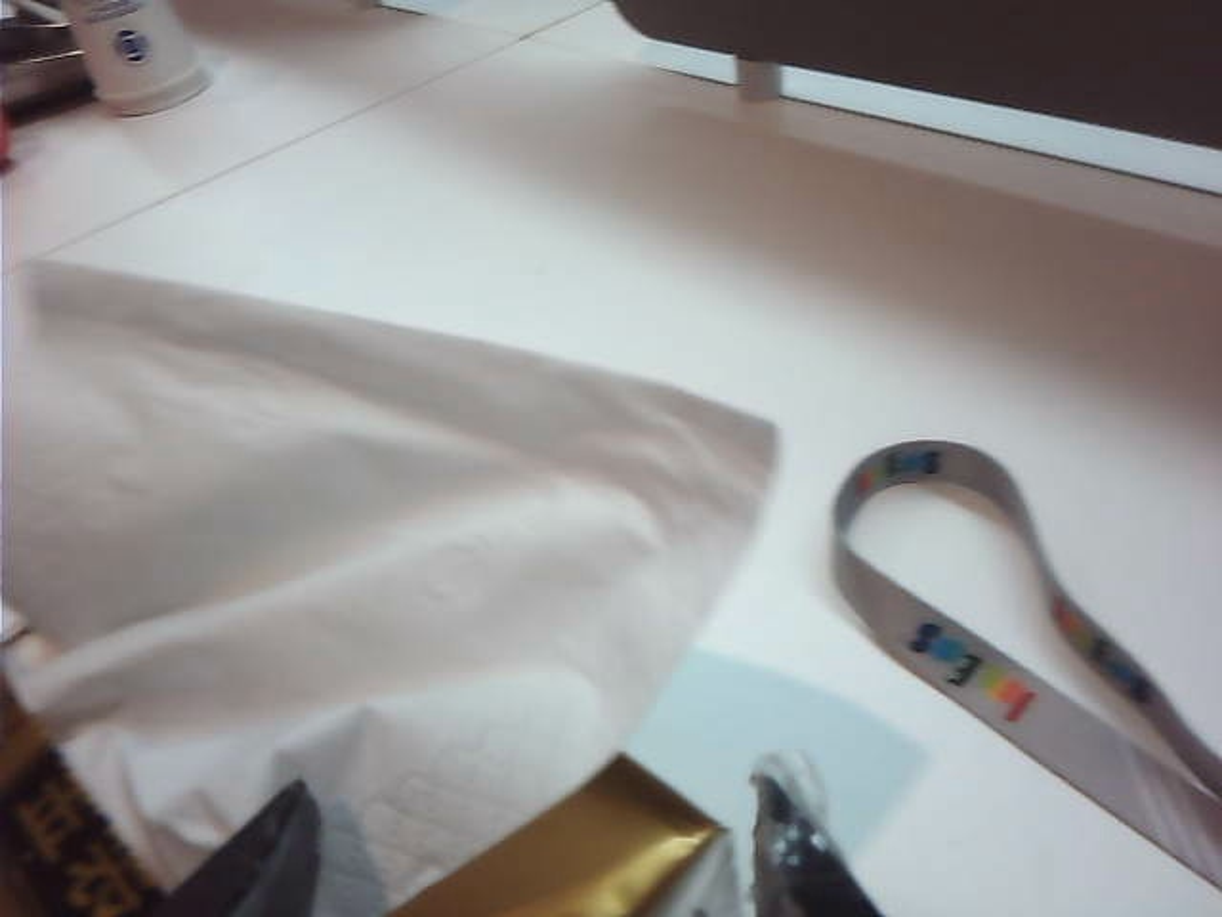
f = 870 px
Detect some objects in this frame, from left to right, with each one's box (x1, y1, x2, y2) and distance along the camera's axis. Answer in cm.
1. white cup: [63, 0, 208, 115]; 56.0 cm
2. gray lanyard: [832, 441, 1222, 888]; 16.6 cm

